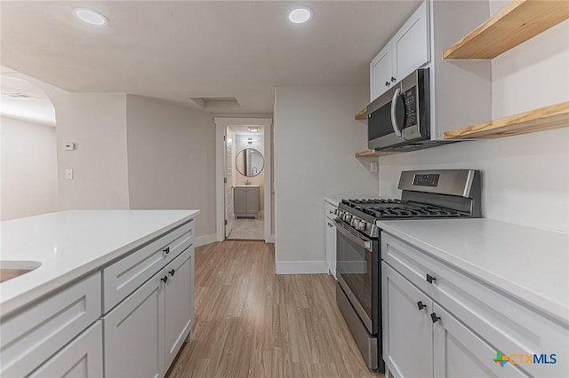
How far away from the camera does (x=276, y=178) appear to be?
129 inches

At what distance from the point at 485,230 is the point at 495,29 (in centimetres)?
87

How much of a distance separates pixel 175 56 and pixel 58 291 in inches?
88.7

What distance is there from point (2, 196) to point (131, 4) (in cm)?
640

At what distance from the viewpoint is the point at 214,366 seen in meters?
1.67

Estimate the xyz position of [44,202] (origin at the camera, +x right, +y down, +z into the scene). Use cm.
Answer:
(-575, 33, 652)

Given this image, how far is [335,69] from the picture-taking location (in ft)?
8.92

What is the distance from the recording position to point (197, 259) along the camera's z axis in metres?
3.83

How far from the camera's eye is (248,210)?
7.14m

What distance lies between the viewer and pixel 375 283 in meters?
1.54

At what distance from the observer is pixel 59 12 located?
5.81 ft

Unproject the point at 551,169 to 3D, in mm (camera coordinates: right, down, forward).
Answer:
(1137, -81, 1160)

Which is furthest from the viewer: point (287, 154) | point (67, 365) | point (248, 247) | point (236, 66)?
point (248, 247)

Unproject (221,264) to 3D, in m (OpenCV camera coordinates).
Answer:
(-0.83, 1.00, 3.59)

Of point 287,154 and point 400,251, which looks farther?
point 287,154

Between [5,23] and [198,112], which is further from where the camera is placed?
[198,112]

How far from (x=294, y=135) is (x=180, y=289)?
2172mm

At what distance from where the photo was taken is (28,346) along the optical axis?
2.15 ft

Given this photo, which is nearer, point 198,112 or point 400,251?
point 400,251

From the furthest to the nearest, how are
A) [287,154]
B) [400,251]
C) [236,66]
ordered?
[287,154] > [236,66] > [400,251]

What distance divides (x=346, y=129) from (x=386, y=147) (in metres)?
1.21

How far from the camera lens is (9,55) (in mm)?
2357

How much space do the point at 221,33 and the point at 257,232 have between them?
419 centimetres
